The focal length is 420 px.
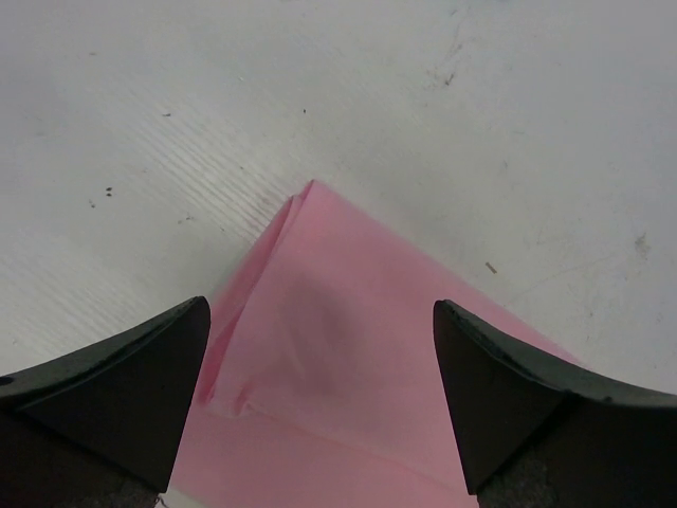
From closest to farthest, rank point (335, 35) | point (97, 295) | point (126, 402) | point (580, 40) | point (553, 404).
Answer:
point (553, 404)
point (126, 402)
point (97, 295)
point (335, 35)
point (580, 40)

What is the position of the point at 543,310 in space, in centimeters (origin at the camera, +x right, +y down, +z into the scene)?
(14.4, 3.6, 28.7)

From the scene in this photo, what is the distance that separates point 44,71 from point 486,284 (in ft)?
0.913

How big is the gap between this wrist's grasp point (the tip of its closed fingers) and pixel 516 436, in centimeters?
8.1

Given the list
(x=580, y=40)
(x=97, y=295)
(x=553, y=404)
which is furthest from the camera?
(x=580, y=40)

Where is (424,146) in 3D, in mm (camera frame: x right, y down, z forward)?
(55, -70, 260)

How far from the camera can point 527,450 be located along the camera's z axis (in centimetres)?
7.7

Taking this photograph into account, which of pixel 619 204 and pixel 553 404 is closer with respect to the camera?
pixel 553 404

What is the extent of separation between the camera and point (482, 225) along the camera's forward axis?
0.894 ft

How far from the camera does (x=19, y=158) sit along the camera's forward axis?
0.206m

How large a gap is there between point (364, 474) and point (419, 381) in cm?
6.7

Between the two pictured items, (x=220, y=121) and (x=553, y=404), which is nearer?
(x=553, y=404)

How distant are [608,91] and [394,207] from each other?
0.186 meters

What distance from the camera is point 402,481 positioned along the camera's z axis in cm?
26.5

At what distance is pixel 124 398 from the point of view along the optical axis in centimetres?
9.0

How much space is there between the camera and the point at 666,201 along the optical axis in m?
0.311

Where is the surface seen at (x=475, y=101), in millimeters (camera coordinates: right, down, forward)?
(90, -102, 268)

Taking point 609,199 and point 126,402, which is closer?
point 126,402

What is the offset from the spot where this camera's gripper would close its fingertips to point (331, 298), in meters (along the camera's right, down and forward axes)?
(0.002, 0.007, 0.099)

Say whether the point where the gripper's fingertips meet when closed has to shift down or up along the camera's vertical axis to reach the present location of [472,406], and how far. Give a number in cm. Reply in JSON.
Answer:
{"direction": "down", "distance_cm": 2.1}

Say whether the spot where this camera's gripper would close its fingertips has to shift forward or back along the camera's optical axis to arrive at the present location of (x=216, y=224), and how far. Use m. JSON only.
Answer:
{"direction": "forward", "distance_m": 0.082}

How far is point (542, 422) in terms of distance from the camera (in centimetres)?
7.1

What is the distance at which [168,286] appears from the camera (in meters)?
0.226

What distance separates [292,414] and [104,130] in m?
0.188

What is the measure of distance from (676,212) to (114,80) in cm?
39.2

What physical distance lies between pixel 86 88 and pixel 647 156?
1.220 feet

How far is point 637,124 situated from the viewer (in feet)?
0.987
